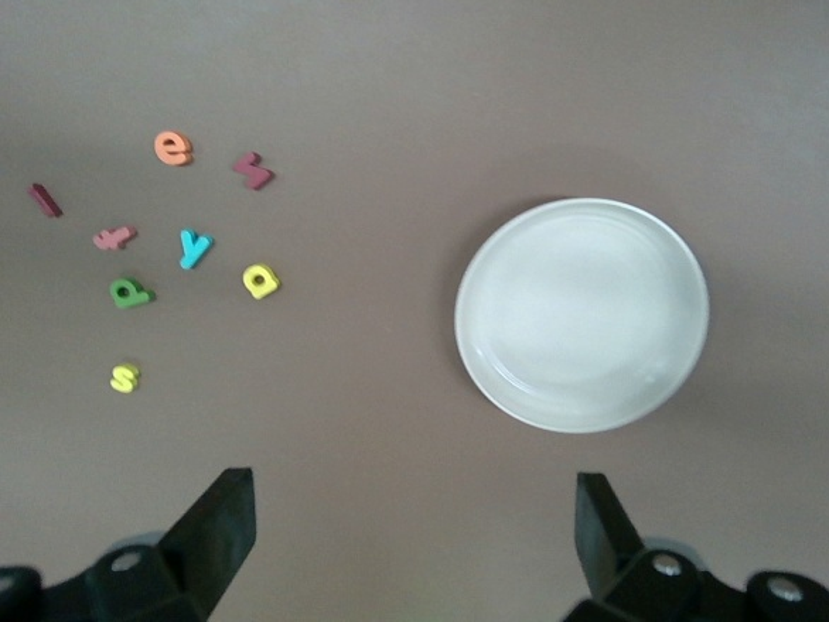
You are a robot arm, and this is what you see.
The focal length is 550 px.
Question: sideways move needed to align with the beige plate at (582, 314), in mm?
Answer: right 118 mm

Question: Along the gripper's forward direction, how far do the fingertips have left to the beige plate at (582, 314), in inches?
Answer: 11.5 in

